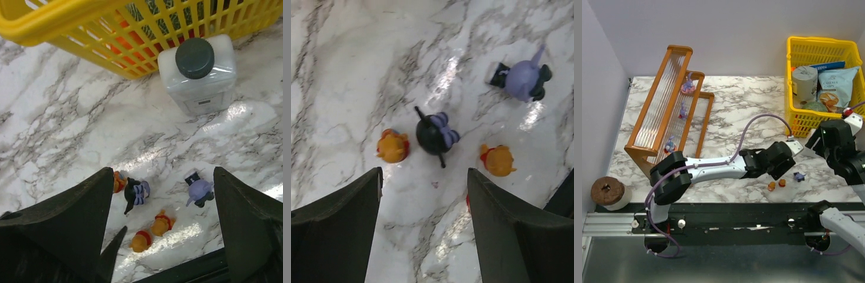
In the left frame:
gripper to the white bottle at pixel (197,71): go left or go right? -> Should be right.
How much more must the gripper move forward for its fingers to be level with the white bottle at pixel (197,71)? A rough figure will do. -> Roughly 10 cm ahead of the tips.
